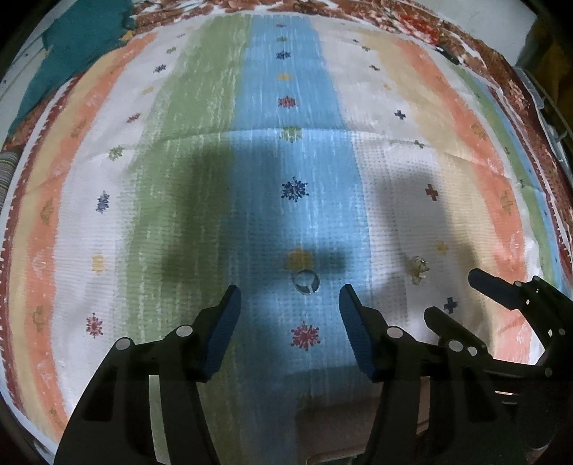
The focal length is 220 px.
1. How far back from the lens is the bedspread located at 200,179?
Depth: 174 millimetres.
2. What's the range from the camera to the surface at 174,257?
The depth is 153 millimetres.
3. From where the camera sits, does the surface at 260,151 lie nearer than the surface at 310,348? True or false?
false
4. So how far away from us is the surface at 347,176 in this picture?
That's 186 millimetres.
5. Distance of the bedspread located at 200,179 relative to the surface at 240,390?
173 millimetres
